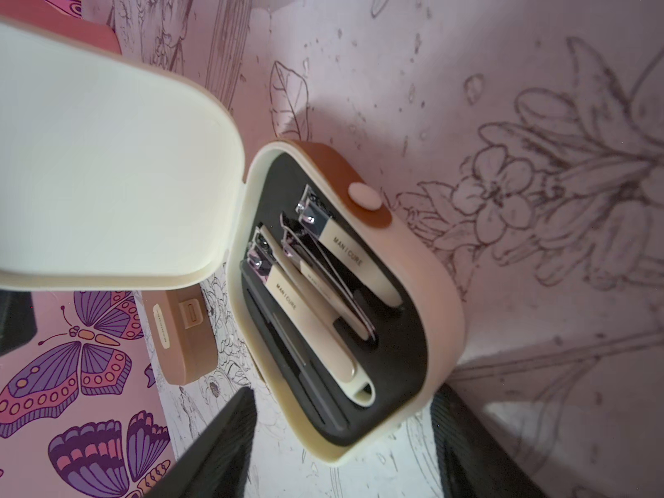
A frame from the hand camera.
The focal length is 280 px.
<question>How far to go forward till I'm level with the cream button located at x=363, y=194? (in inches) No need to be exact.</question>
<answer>1</answer>
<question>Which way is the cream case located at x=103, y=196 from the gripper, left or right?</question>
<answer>left</answer>
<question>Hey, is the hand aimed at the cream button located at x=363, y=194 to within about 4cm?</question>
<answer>no</answer>
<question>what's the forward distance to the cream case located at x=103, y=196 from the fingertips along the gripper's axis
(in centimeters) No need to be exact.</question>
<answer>4</answer>
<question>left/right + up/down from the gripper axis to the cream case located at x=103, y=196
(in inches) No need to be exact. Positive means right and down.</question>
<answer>[-4, -2]</answer>
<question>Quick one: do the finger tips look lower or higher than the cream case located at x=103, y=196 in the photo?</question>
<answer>lower</answer>
